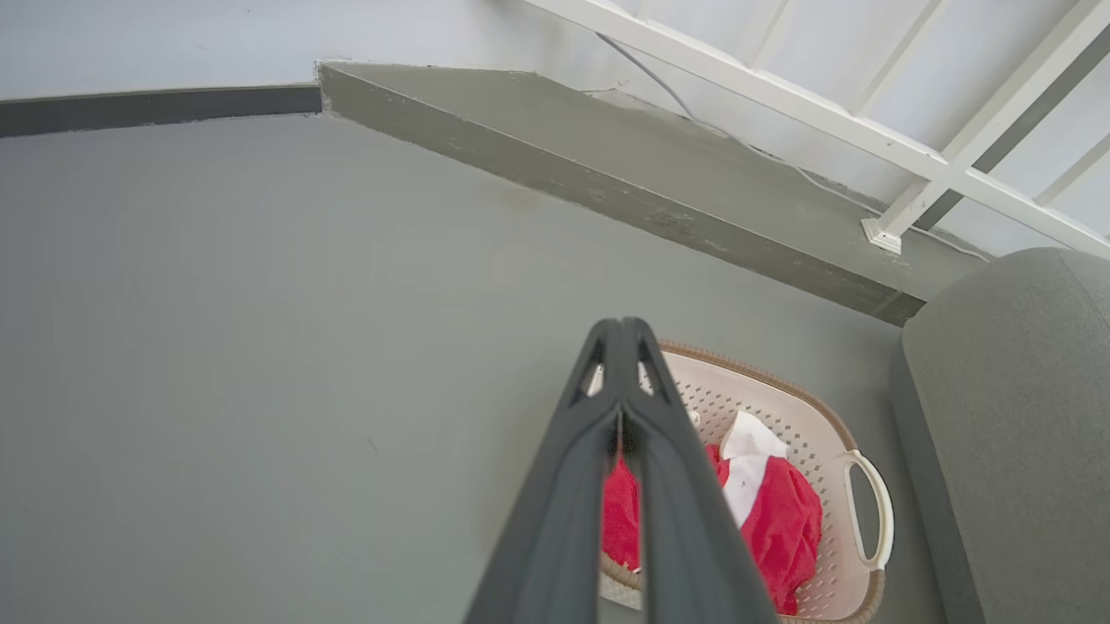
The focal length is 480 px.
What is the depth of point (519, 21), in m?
0.800
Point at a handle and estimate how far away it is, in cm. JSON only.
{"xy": [852, 457], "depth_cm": 45.5}
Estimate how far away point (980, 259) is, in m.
1.039
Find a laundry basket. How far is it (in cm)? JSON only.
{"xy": [725, 388], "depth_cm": 50.5}
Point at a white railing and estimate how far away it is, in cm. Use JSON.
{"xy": [944, 166], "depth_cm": 78.9}
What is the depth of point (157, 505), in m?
0.369
